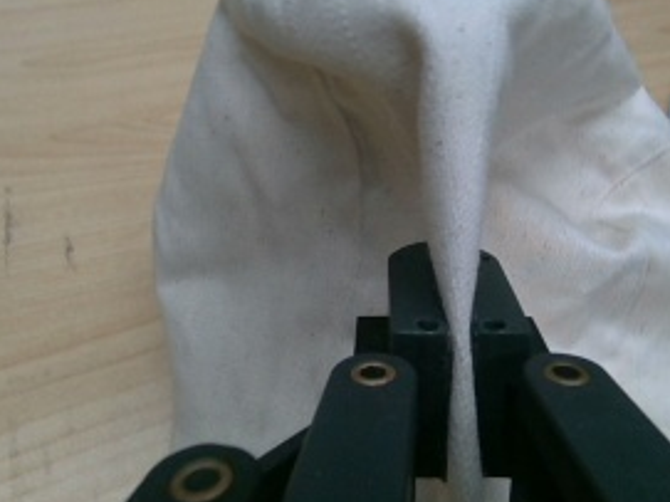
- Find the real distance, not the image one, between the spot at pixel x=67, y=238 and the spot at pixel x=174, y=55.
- Approximately 11.8 centimetres
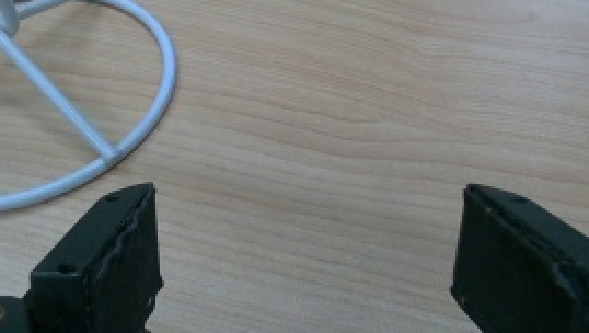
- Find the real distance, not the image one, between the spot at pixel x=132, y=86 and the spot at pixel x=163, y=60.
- Approximately 1.8 centimetres
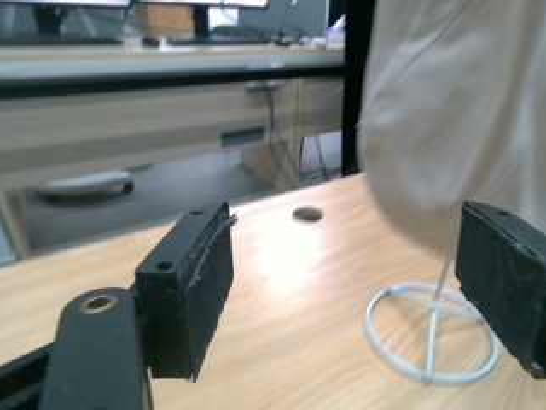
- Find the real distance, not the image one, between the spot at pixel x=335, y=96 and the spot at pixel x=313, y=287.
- Approximately 154.7 centimetres
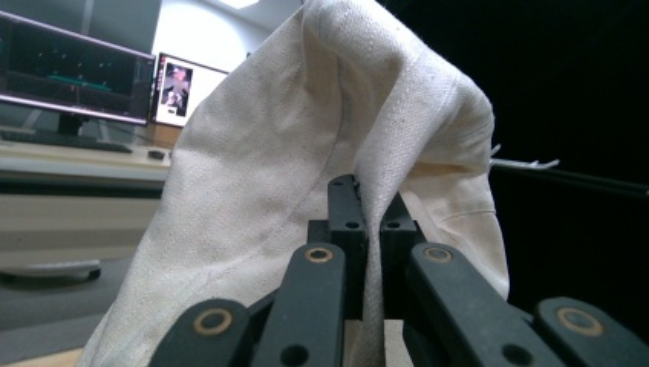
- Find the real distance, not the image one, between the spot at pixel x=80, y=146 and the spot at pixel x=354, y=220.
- Approximately 171.3 centimetres
